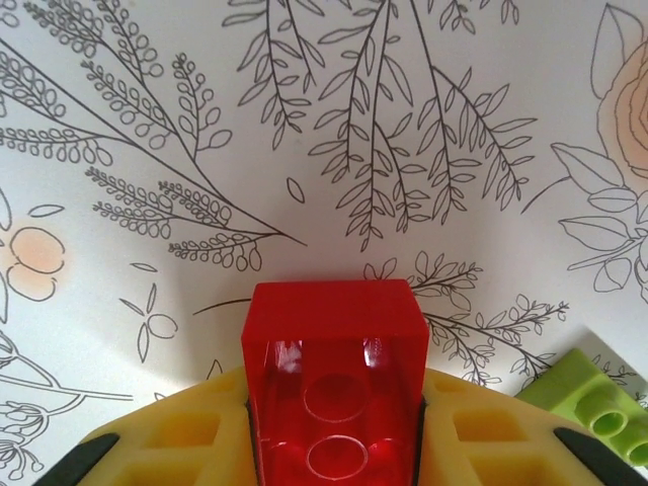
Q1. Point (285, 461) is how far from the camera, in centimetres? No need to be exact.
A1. It's about 7 cm away.

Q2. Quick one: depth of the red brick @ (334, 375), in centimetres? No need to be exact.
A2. Looks like 7 cm.

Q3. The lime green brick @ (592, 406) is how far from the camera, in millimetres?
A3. That's 92 mm.

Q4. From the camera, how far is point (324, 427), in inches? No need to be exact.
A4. Around 3 in.

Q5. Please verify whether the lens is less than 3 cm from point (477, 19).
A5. no

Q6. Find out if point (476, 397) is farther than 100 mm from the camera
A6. no

